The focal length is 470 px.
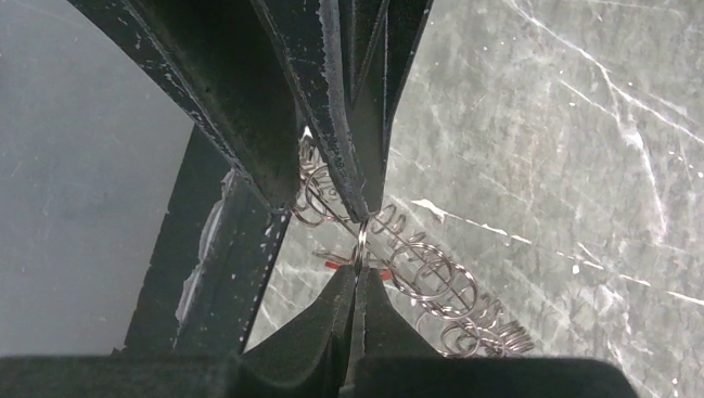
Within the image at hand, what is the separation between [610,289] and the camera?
386 millimetres

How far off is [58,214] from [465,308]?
16.49 inches

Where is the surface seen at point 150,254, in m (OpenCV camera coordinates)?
(-0.198, 0.055, 0.469)

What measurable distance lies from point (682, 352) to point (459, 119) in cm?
27.3

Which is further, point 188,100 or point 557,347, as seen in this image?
point 557,347

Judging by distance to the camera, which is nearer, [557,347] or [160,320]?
[557,347]

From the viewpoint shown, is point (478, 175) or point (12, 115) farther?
point (12, 115)

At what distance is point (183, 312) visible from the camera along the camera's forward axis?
45.8 centimetres

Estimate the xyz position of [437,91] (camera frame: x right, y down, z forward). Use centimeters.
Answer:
(7.8, -9.6, 42.5)

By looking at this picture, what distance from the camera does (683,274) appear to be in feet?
1.230

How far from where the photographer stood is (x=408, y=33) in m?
0.130

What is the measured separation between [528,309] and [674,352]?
0.123m

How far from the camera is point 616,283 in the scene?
1.264 feet

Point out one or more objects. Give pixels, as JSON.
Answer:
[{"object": "chain", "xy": [449, 285]}]

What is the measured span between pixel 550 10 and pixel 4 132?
0.557 meters

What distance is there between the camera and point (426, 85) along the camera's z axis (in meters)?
0.427

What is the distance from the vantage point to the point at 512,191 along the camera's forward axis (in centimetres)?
40.7

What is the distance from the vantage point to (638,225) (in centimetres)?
38.4
